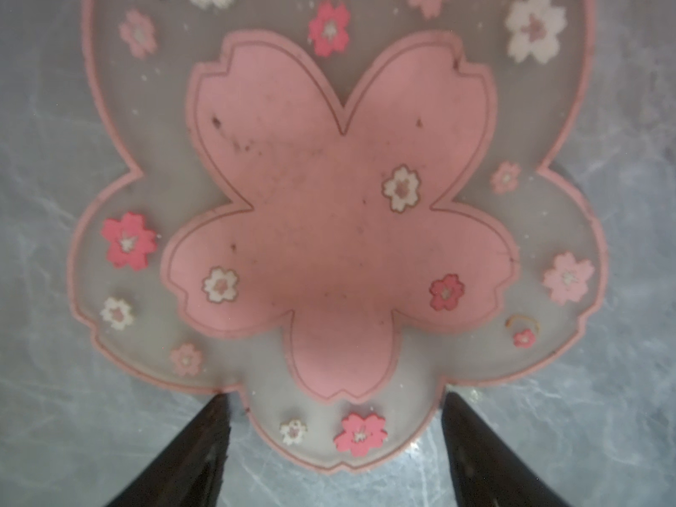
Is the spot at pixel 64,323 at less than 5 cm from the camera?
no
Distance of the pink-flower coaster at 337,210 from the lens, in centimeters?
7.8
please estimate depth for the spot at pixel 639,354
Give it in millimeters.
96
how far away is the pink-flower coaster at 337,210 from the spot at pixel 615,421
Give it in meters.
0.123
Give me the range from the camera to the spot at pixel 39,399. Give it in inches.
3.7
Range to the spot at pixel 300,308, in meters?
0.087
